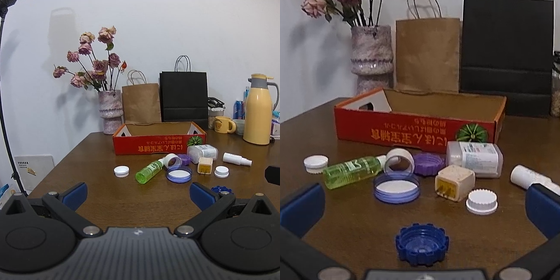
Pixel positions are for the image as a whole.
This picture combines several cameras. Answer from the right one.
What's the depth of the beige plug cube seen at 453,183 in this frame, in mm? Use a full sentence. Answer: The distance between the lens and the beige plug cube seen at 453,183 is 399 mm.
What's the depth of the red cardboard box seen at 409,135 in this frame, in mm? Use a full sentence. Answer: The distance between the lens and the red cardboard box seen at 409,135 is 576 mm.
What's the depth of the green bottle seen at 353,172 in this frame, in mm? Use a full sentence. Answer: The distance between the lens and the green bottle seen at 353,172 is 438 mm.
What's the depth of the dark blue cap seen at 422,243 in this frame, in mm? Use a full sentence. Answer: The distance between the lens and the dark blue cap seen at 422,243 is 301 mm.
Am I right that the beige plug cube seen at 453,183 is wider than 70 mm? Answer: no
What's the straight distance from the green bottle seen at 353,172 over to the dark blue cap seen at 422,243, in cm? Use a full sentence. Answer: distance from the green bottle seen at 353,172 to the dark blue cap seen at 422,243 is roughly 17.9 cm
